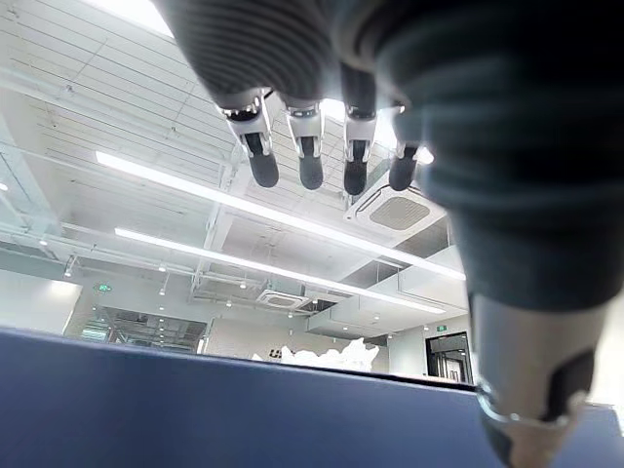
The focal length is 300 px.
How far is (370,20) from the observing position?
53 millimetres

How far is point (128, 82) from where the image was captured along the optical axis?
176.3cm

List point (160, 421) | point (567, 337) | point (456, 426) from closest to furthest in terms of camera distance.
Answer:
point (567, 337), point (160, 421), point (456, 426)

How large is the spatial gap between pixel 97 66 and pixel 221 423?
227.1cm

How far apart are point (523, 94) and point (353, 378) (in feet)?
0.30

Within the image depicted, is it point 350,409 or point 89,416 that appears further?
point 350,409

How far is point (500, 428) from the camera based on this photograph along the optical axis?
7.3 centimetres

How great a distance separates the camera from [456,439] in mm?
109

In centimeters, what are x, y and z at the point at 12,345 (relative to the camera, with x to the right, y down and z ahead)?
(-7.8, 2.4, 7.7)

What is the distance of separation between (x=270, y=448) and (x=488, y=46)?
104 millimetres

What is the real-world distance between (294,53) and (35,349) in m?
0.10

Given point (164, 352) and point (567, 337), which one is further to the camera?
point (164, 352)

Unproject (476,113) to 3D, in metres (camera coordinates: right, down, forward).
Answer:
(0.026, -0.023, 0.050)

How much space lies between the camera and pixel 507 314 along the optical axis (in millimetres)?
62

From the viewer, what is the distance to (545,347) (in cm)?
6.1

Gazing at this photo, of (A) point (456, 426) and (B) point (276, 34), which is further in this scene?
(A) point (456, 426)

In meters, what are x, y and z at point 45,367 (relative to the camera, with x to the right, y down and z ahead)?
(-0.070, 0.030, 0.078)

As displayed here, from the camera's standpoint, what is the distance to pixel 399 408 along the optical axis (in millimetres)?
106

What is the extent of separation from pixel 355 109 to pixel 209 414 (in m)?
0.13

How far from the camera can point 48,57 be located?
1641 mm

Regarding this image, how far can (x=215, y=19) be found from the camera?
0.222 feet

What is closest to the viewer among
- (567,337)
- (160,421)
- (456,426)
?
(567,337)
